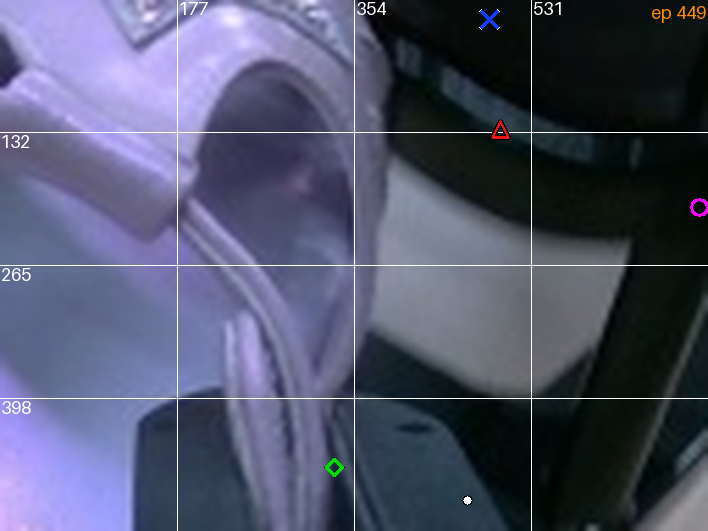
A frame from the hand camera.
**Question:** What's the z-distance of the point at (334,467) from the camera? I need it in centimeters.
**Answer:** Estimated at 9.8 centimetres.

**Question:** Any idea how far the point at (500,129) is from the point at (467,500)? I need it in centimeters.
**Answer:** About 12.6 centimetres apart.

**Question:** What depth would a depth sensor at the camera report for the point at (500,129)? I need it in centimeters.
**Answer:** Approximately 21.0 centimetres.

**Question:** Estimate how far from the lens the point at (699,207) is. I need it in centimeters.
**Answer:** Somewhere near 21.2 centimetres.

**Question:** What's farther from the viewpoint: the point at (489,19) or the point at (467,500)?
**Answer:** I think the point at (489,19).

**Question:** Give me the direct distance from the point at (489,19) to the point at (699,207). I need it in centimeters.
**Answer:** I'd say 5.0 centimetres.

